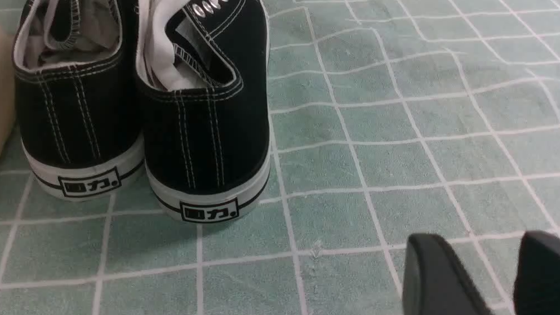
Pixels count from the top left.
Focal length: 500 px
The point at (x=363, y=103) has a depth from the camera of 347 millimetres.
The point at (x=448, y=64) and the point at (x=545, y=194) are 128 millimetres apart.
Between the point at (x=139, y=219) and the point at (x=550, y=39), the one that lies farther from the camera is the point at (x=550, y=39).
